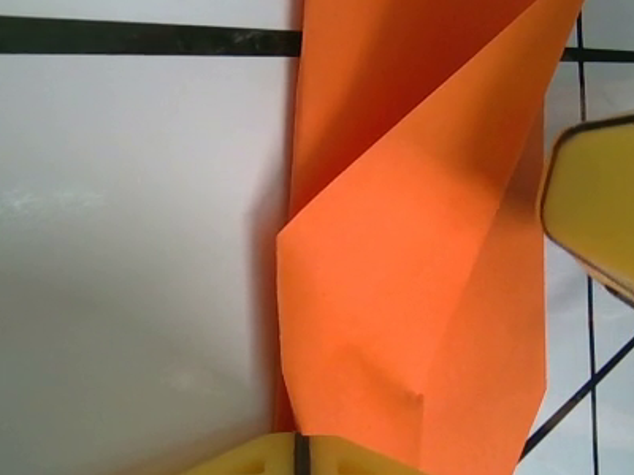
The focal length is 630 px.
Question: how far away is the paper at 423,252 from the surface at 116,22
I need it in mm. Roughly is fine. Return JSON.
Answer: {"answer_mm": 70}

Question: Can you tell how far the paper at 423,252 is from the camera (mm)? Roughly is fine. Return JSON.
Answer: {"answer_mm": 120}

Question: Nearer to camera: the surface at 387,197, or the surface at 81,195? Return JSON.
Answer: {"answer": "surface at 81,195"}

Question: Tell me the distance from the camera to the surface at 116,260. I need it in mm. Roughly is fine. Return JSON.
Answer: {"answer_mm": 75}

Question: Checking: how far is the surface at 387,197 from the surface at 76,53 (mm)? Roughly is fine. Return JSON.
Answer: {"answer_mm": 58}

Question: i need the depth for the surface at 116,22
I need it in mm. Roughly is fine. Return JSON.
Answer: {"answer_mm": 74}

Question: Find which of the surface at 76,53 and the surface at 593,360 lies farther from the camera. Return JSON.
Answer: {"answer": "surface at 593,360"}

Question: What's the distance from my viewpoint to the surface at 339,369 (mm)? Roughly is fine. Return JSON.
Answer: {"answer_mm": 105}

